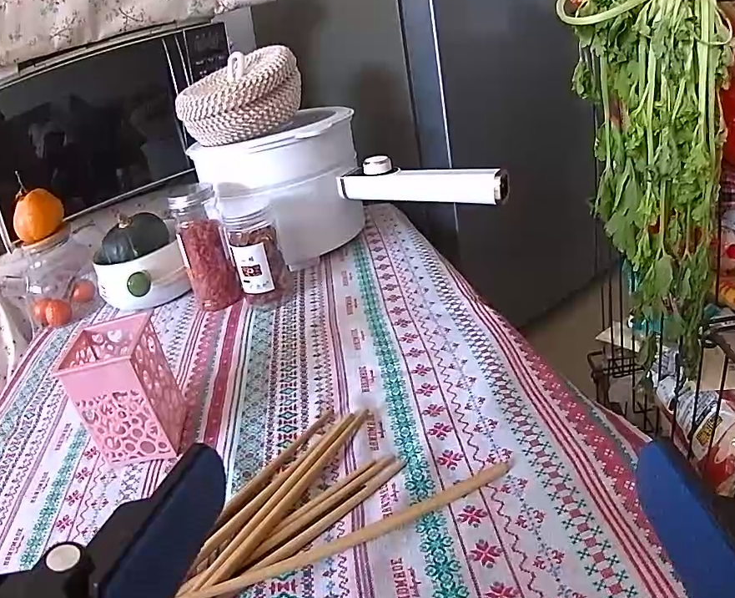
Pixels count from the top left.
The spot at (98,82) sits 681 millimeters from the camera.
The depth at the spot at (285,272) is 597 millimeters.
Between the spot at (459,479) and the spot at (473,371), the nearer to the camera turns out to be the spot at (459,479).
Between the spot at (473,371) and the spot at (98,82), the distance is 706 millimeters.
The camera sees the spot at (269,422) at a depth of 409 millimeters.
The estimated depth of the spot at (529,473) from the camera is 297 millimeters.
distance from the spot at (529,473) to the spot at (269,422) is roughly 213 millimeters
